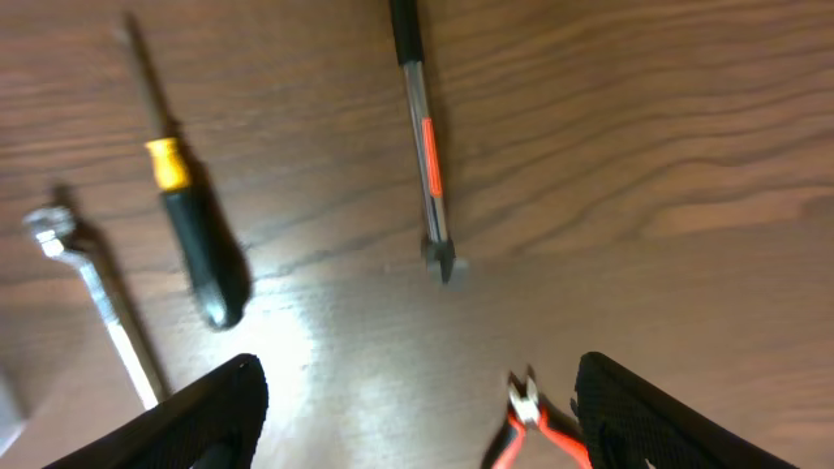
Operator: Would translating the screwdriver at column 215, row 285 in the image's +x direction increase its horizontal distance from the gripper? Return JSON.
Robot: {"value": false}
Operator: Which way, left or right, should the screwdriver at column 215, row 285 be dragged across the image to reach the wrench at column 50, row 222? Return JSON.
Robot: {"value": "left"}
